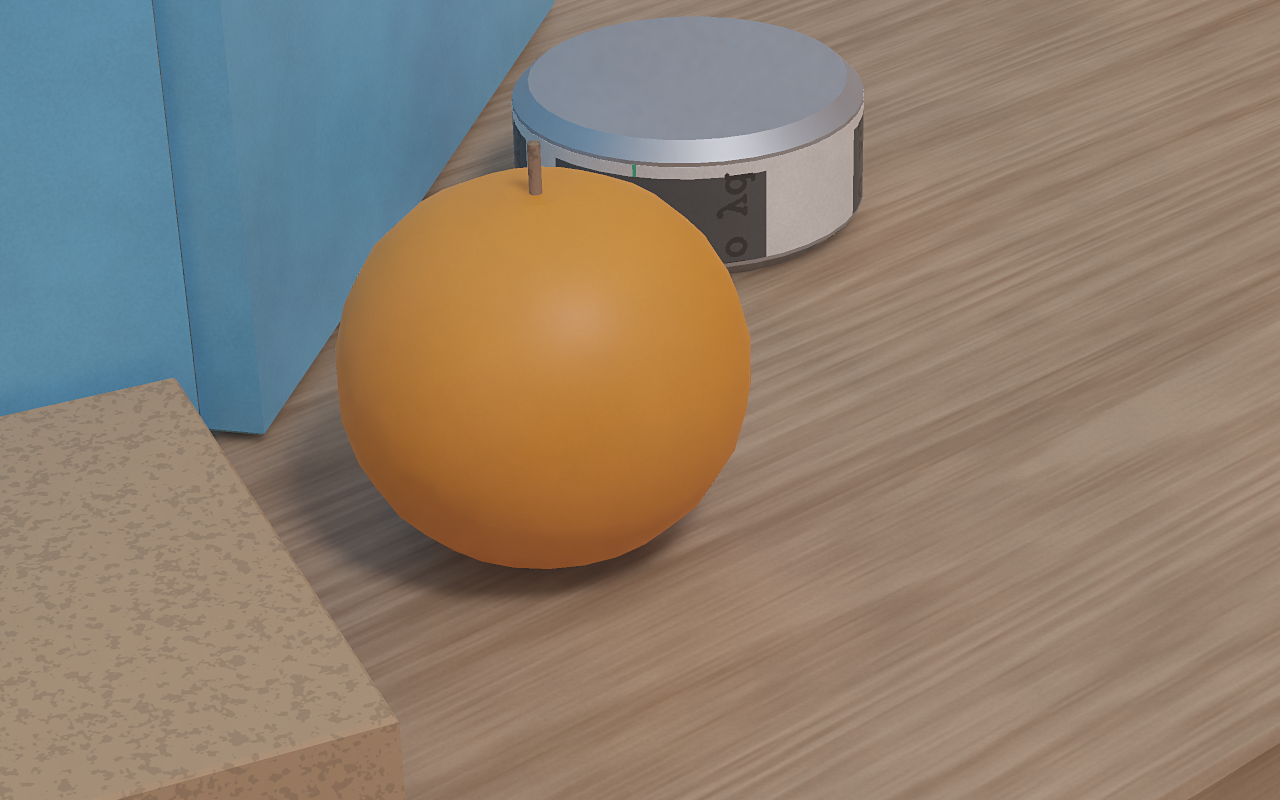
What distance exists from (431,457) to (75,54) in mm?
109

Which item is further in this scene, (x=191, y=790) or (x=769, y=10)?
(x=769, y=10)

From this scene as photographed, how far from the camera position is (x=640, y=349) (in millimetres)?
510

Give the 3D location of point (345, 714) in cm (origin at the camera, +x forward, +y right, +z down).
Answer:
(47.2, -4.9, 5.3)

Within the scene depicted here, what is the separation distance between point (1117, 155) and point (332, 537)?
0.254 meters

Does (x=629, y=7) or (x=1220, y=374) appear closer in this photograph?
(x=1220, y=374)

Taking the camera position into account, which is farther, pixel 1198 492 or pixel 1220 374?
pixel 1220 374

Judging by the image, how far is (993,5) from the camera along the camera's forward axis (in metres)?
0.808

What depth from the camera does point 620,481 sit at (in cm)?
51.5

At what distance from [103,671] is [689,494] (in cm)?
11.5

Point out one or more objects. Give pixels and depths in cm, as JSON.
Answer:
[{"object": "can", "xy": [707, 127], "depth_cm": 64.9}]

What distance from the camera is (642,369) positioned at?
0.510m

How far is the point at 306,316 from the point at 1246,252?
22.3 cm

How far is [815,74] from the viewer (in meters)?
0.675

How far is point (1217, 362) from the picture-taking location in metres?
0.618

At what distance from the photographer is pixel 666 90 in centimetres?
66.9

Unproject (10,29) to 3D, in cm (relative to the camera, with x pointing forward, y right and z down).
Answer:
(53.6, -12.0, -7.1)

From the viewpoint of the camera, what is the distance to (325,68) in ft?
2.011
